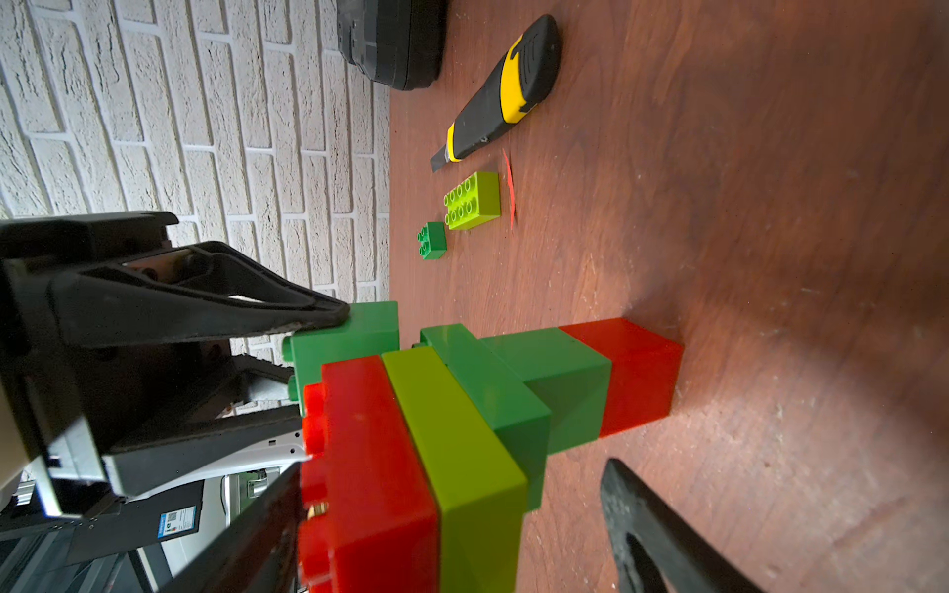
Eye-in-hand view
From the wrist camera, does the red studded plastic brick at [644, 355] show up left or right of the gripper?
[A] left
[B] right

B

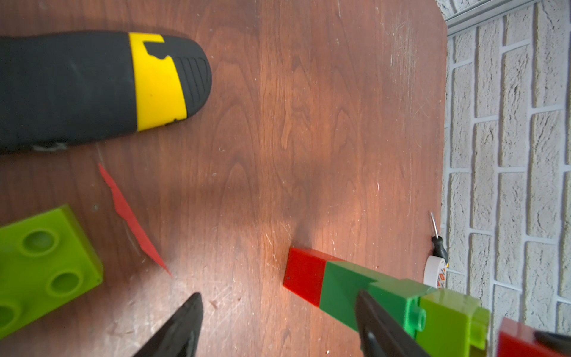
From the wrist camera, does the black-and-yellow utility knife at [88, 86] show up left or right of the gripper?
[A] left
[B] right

A

